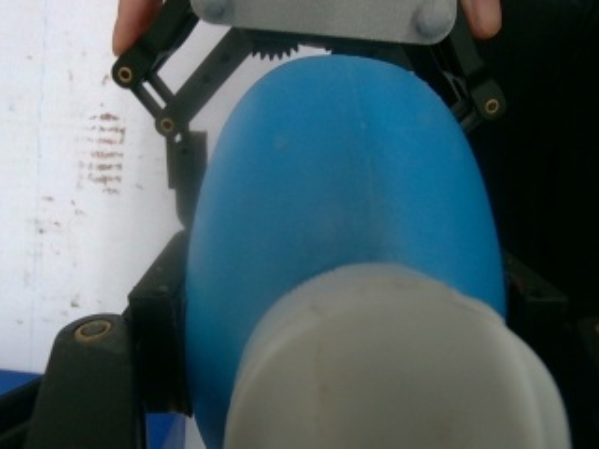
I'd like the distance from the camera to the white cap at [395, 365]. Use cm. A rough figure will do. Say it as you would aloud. six centimetres
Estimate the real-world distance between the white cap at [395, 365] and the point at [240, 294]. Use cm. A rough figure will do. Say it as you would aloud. three centimetres
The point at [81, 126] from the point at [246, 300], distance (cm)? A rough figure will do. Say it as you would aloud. thirty-five centimetres
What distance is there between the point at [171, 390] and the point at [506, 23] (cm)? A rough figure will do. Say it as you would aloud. forty-eight centimetres
